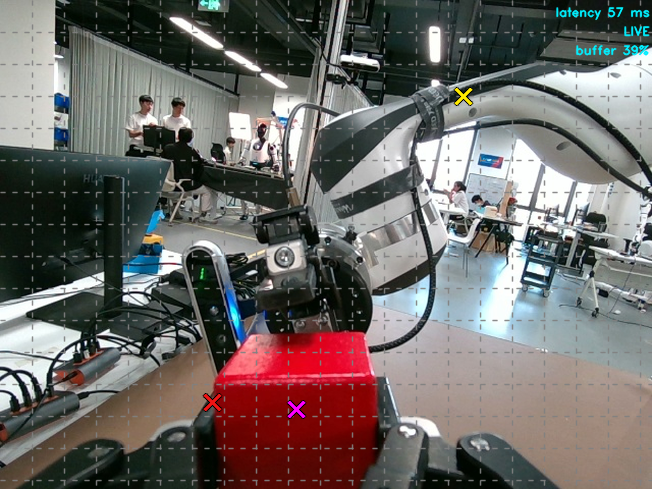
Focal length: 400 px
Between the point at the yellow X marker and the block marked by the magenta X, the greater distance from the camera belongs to the point at the yellow X marker.
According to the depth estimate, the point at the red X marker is 0.137 metres from the camera.
